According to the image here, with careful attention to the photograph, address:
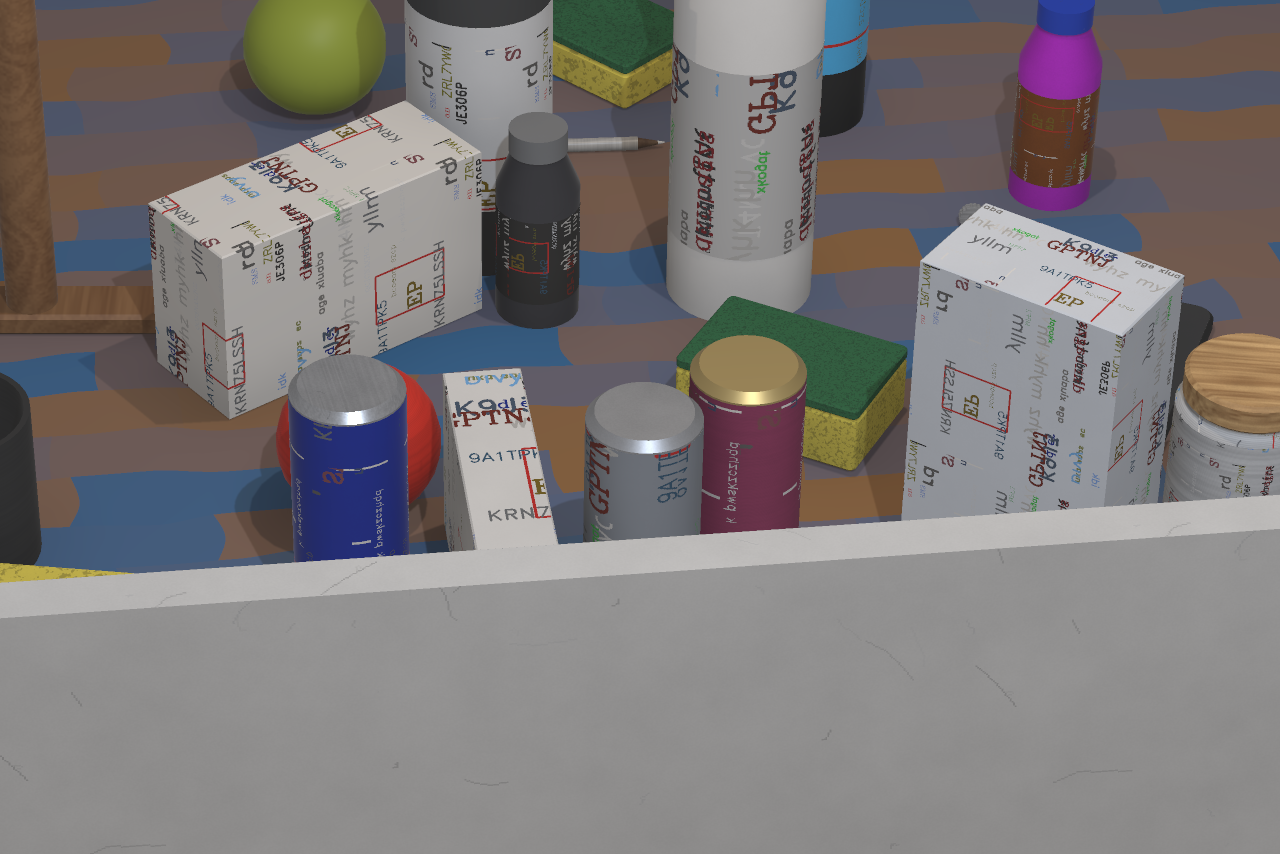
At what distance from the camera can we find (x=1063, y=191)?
7.094ft

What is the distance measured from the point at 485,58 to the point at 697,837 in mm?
642

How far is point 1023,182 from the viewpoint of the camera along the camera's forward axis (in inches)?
85.29

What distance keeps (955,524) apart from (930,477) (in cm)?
41.3

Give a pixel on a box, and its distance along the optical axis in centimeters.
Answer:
[1037, 372], 178.7 centimeters

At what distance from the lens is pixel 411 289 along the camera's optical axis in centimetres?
203.9

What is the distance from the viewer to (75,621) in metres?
1.394

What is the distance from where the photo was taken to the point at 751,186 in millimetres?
2025

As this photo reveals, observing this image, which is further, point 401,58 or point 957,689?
point 401,58

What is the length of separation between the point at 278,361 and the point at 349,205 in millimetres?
87

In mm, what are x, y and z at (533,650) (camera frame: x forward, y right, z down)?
(1430, -38, 80)

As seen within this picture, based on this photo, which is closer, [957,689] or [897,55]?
[957,689]

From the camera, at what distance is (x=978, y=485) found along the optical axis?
1.841m

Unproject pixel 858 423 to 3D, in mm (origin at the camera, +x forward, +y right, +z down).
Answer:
(1956, 107, -2)

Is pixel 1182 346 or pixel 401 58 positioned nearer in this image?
pixel 1182 346

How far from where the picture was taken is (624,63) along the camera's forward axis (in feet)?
7.313

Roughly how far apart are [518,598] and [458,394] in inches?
18.09

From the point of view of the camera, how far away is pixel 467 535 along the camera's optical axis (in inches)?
71.17
